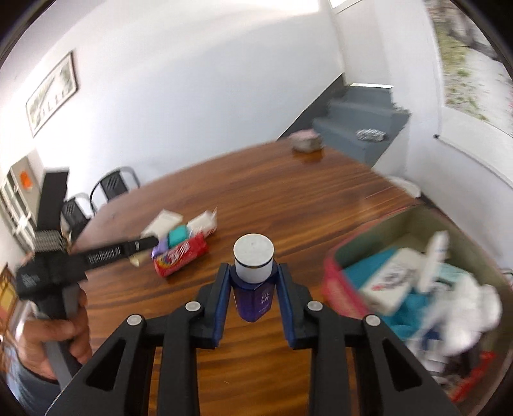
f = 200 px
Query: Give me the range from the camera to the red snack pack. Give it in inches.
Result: ~11.1 inches
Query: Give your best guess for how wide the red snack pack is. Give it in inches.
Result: ~1.3 inches
